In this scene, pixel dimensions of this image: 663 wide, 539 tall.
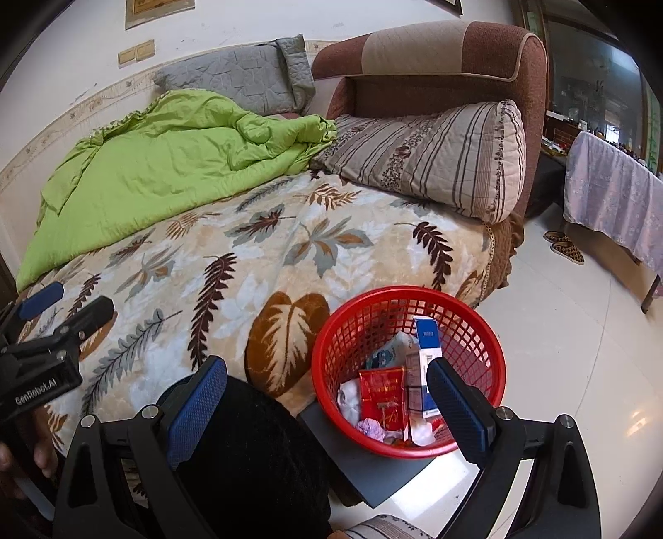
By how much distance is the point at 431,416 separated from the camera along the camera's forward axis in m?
0.23

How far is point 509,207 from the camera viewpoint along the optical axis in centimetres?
39.3

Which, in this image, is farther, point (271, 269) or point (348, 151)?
point (348, 151)

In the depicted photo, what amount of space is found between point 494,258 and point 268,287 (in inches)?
18.47

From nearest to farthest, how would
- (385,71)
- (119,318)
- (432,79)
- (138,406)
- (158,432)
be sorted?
1. (158,432)
2. (138,406)
3. (119,318)
4. (432,79)
5. (385,71)

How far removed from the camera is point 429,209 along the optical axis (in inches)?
19.09

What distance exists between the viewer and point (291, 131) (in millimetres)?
658

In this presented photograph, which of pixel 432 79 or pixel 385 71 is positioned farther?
pixel 385 71

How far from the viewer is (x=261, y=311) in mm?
316

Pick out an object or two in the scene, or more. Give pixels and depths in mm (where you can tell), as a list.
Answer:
- red mesh basket (409,315)
- bed (257,258): 402 mm
- striped pillow (430,161): 470 mm
- brown headboard (439,67)
- red packet (383,399): 269 mm

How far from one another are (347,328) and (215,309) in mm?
177

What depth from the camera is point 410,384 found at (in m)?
0.26

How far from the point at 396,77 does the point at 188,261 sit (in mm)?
808

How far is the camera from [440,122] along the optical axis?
504 mm

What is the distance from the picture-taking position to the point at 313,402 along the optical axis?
13.89 inches

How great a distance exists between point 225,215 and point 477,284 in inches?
23.74

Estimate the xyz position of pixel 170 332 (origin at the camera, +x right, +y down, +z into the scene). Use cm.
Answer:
(-21.2, 6.1, 29.5)

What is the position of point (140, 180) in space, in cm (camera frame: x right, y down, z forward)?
(-58.6, -33.3, 59.0)
